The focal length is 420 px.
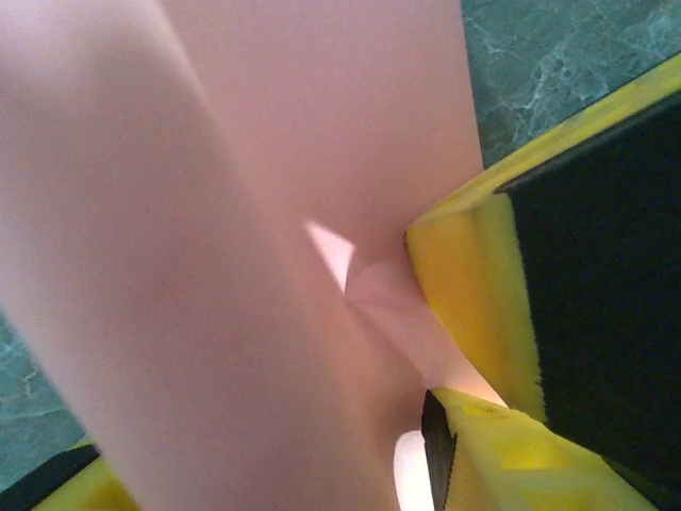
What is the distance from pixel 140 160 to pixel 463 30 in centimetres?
7.0

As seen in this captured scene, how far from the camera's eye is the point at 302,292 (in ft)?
0.285

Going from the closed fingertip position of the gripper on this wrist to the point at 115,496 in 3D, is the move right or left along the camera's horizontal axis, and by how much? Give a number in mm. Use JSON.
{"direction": "left", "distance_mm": 33}

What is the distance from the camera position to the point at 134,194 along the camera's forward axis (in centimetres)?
8.0

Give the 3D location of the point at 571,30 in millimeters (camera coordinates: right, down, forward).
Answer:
(51, -49, 90)

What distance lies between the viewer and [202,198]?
3.22 inches

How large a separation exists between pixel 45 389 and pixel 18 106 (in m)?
0.055

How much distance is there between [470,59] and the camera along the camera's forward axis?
3.46 inches

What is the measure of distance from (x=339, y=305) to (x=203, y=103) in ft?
0.158

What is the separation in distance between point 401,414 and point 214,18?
0.295ft

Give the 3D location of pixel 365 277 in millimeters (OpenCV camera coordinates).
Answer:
(6, 4, 89)

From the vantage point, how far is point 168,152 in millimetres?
80

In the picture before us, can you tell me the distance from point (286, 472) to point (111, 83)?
3.39 inches

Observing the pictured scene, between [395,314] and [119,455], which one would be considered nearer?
[119,455]

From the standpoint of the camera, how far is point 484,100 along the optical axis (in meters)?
0.089

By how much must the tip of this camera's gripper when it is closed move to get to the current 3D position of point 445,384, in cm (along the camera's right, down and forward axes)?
(2.4, -0.6, 0.1)

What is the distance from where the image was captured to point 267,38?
80 mm

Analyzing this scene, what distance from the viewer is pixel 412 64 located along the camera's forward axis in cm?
8.5

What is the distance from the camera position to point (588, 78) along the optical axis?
92 mm

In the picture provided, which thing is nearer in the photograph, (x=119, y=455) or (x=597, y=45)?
(x=119, y=455)

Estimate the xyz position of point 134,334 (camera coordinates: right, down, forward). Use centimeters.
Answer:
(-4.0, 1.5, 8.2)

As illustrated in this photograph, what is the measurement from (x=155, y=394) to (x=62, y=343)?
0.021 metres

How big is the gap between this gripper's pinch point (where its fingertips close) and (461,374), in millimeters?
29

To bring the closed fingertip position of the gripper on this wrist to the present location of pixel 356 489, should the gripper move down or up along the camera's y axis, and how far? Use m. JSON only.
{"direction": "down", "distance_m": 0.018}
